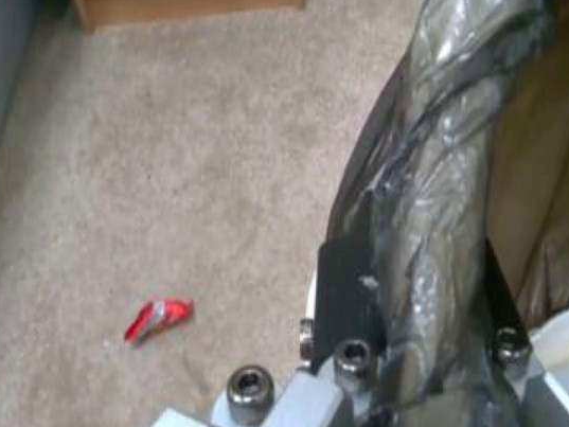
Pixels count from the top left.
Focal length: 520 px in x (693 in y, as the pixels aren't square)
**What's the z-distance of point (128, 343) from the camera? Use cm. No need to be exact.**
approx. 60 centimetres

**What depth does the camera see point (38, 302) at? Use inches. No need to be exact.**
approx. 25 inches

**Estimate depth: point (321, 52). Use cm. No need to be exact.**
approx. 86 centimetres

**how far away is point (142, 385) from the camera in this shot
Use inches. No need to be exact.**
approx. 22 inches

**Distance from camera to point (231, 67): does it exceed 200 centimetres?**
no

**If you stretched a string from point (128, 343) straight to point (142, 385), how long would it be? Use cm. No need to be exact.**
approx. 5 centimetres

